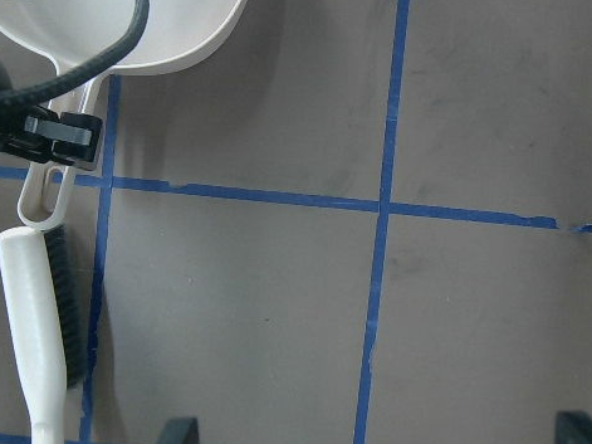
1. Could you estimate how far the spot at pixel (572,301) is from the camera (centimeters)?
50.3 centimeters
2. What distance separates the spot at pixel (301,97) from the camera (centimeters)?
50.9 centimeters
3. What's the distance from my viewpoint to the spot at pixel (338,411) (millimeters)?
521 millimeters
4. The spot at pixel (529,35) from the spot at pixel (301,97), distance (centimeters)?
20.8 centimeters
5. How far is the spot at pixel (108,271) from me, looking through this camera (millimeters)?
527 millimeters
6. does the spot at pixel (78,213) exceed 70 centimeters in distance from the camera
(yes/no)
no
